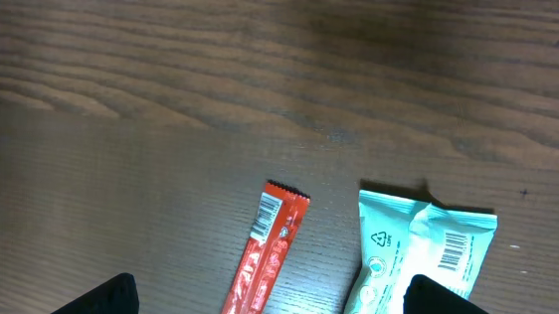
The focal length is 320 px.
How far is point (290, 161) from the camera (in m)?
0.229
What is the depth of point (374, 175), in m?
0.219
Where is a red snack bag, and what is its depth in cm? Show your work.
Location: (283, 203)
Endpoints: (238, 269), (274, 283)
Size in pixels = √((274 − 238)² + (283 − 269)²) = 39 px
True size ≈ 2.8 cm
Distance from the camera = focal length × true size / size in pixels = 320 × 2.8 / 39 = 23.0 cm
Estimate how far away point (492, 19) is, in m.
0.198
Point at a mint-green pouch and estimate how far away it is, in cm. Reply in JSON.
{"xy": [426, 239], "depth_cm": 19.5}
